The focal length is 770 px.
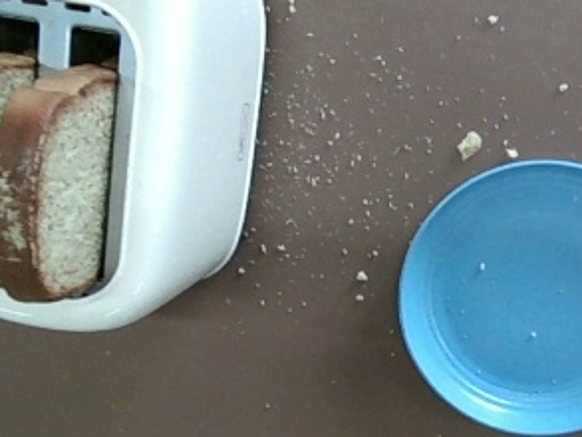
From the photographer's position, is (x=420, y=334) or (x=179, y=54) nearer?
(x=179, y=54)

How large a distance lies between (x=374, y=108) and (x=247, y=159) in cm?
9.4

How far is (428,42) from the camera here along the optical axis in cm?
51.9

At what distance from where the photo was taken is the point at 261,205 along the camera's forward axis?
565mm

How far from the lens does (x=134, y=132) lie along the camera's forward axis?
404mm

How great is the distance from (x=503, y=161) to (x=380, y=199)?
0.298ft

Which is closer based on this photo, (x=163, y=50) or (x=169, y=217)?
(x=163, y=50)

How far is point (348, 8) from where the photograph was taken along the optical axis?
52.7 cm

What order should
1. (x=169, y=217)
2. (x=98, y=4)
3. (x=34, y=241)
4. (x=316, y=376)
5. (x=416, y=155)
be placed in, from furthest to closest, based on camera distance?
(x=316, y=376), (x=416, y=155), (x=169, y=217), (x=98, y=4), (x=34, y=241)

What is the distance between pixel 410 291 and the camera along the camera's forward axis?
532 millimetres

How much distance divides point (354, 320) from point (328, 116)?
149 mm

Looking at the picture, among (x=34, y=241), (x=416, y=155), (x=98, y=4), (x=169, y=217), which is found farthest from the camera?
(x=416, y=155)

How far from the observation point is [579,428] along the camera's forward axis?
0.515m

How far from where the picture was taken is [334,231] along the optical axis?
0.557 meters

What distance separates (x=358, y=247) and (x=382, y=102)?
0.105 metres

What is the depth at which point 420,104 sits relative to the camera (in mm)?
528

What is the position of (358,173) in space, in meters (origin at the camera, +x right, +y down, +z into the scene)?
(0.049, -0.031, 0.546)

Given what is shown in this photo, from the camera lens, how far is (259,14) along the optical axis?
0.512 m

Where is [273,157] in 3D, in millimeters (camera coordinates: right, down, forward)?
(-11, -43, 557)

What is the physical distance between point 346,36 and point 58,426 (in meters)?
0.371

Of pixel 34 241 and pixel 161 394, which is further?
pixel 161 394

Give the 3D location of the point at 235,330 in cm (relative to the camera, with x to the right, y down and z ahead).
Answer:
(-3.9, 8.3, 58.6)

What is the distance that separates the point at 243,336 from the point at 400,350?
0.117 m
